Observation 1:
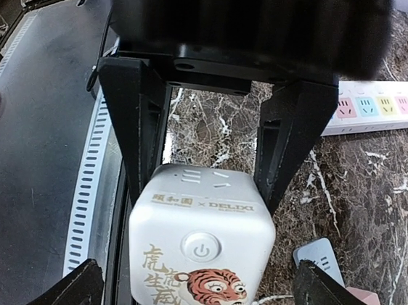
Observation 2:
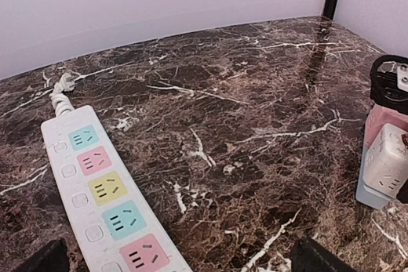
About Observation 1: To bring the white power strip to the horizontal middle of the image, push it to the left.
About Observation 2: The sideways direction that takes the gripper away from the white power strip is right.
